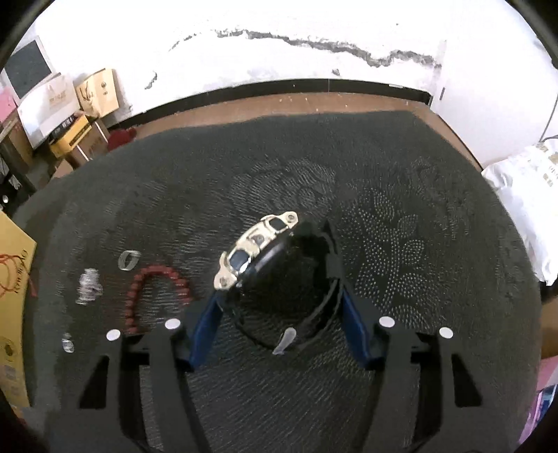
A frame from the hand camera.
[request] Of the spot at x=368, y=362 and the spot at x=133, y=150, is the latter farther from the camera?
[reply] yes
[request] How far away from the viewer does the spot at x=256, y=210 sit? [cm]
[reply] 17.0
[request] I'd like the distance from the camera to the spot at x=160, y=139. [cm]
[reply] 24.9
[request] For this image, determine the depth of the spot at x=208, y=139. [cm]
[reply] 23.1
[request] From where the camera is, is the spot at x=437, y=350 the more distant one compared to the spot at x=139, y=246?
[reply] no
